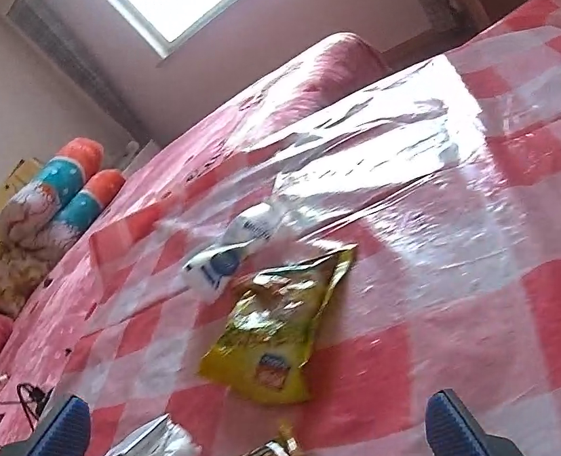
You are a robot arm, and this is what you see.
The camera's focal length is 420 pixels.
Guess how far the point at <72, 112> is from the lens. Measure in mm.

2854 mm

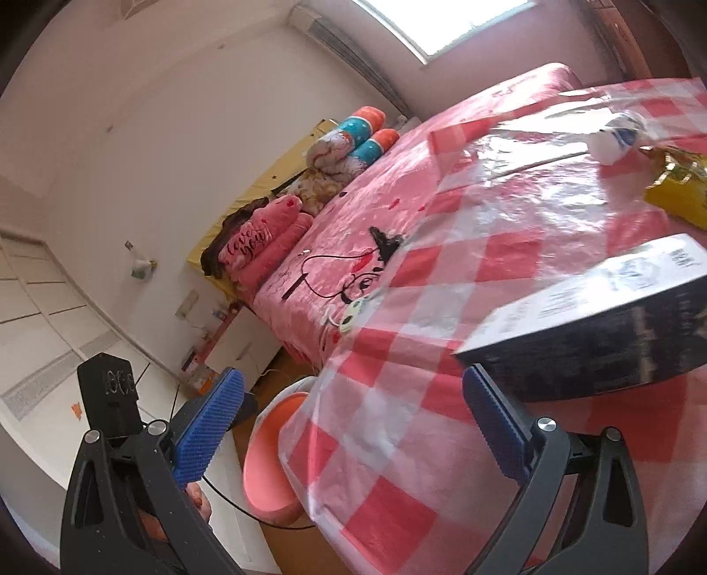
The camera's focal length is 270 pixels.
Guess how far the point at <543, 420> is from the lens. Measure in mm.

64 mm

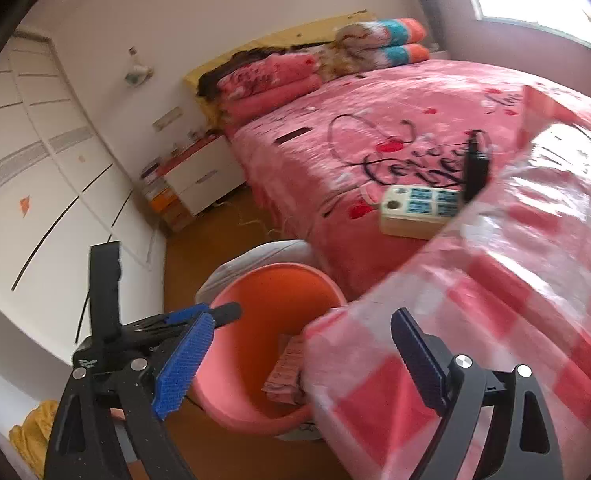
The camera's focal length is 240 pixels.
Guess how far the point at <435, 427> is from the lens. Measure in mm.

92 mm

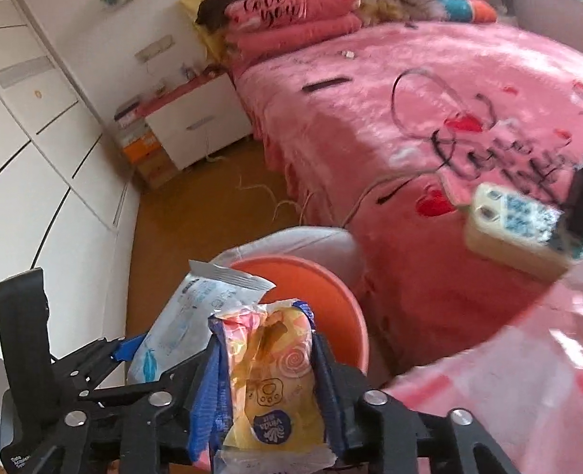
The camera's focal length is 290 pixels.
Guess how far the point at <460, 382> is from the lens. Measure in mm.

122 mm

